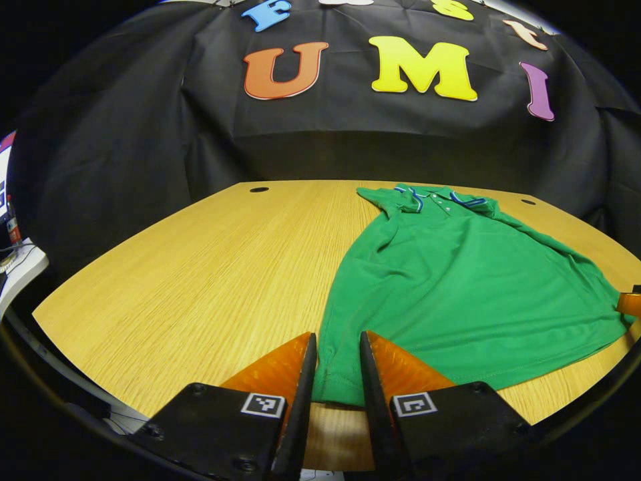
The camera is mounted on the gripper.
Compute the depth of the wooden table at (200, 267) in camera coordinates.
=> 9.6 inches.
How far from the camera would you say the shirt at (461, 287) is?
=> 7.0 inches.
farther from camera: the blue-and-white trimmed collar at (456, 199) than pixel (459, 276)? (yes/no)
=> Yes.
